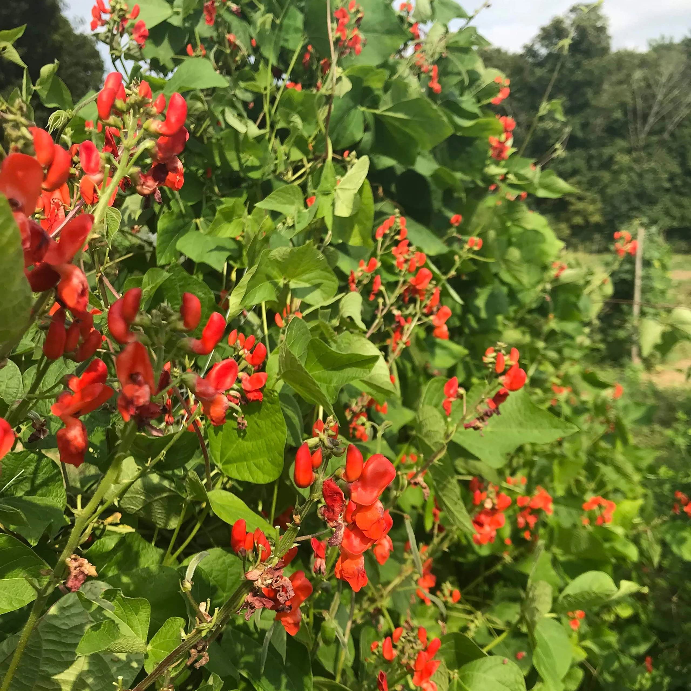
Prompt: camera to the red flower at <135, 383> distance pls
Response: 250 mm.

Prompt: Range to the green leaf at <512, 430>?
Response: 562 mm.

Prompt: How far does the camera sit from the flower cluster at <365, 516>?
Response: 282 mm.

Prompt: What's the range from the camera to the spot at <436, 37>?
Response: 733 mm.

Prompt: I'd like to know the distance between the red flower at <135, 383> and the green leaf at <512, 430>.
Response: 384 mm.

